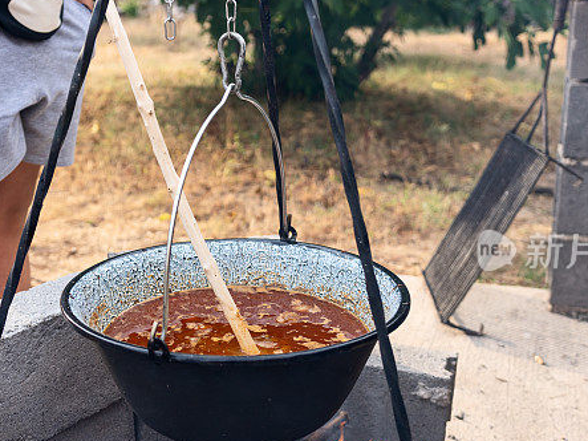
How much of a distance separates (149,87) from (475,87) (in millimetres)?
3474

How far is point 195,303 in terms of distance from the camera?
2.05 m

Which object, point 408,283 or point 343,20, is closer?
point 408,283

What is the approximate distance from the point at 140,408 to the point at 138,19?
12.4m

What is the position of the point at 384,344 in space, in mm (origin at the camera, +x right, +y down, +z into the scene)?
(168, 233, 1501)

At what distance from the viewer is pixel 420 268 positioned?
445 cm

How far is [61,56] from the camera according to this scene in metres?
2.21

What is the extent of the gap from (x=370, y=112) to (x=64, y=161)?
208 inches

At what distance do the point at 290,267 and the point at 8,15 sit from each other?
3.22 ft

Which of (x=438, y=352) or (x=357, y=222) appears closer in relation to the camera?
(x=357, y=222)

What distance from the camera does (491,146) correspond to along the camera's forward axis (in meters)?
6.75

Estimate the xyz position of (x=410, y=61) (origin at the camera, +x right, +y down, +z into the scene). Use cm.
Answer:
(141, -192, 988)

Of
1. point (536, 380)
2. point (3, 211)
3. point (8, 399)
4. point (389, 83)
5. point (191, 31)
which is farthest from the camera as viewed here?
point (191, 31)

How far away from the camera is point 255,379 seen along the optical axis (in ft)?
4.92

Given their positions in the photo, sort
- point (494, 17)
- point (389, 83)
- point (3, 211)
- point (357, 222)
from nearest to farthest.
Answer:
1. point (357, 222)
2. point (3, 211)
3. point (494, 17)
4. point (389, 83)

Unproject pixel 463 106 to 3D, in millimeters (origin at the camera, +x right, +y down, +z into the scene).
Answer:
(1624, -1086, 7842)

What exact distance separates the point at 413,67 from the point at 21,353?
8187 mm

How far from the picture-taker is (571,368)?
3355 millimetres

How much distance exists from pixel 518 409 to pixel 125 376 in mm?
1896

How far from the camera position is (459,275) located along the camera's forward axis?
3.68 metres

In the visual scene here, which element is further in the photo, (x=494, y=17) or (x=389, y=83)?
(x=389, y=83)

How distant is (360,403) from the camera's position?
2.58 metres

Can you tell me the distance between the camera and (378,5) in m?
6.52
